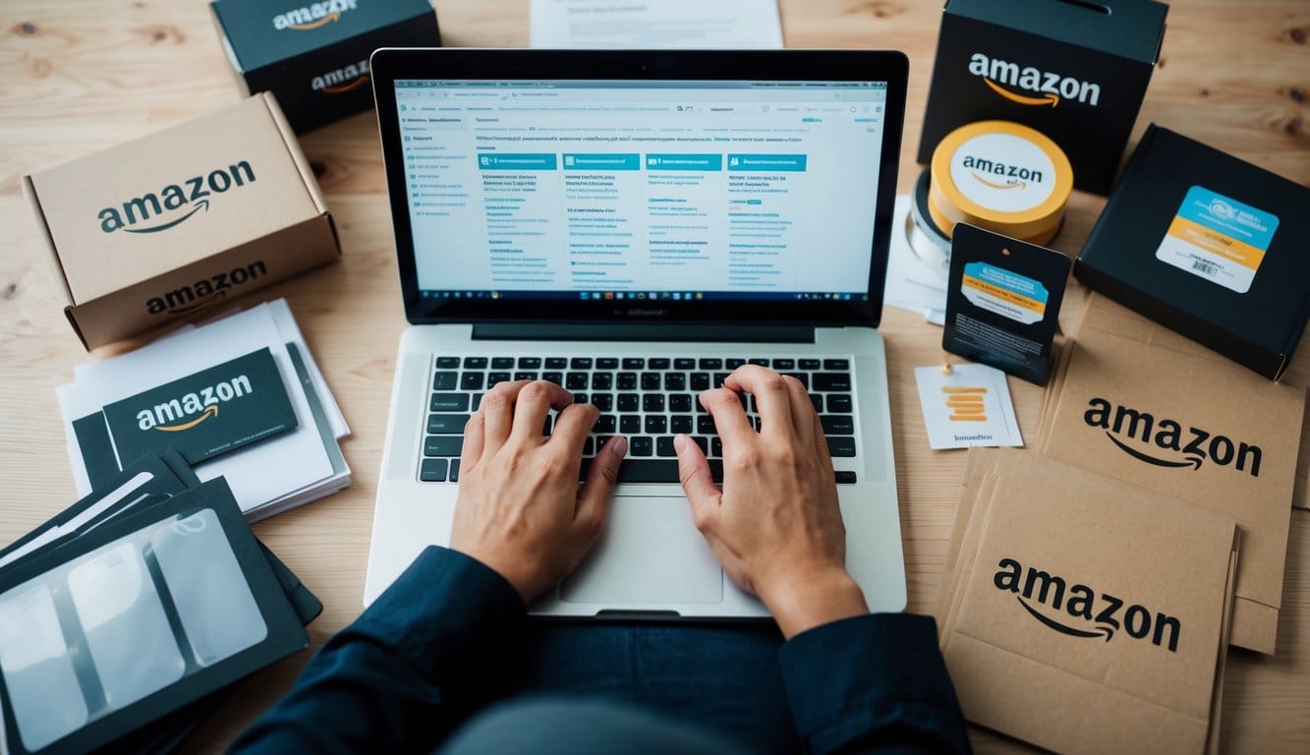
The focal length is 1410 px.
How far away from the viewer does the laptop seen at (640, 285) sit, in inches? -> Somewhere near 36.0 in.
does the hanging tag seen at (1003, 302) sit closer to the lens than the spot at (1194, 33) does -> yes
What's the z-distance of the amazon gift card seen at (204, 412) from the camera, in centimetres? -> Close to 91.1 cm.
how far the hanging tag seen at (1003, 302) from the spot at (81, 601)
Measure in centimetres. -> It's about 58.4 cm.
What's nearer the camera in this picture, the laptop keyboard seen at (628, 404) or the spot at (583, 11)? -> The laptop keyboard seen at (628, 404) is nearer.
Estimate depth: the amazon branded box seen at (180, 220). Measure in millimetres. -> That's 936 mm.
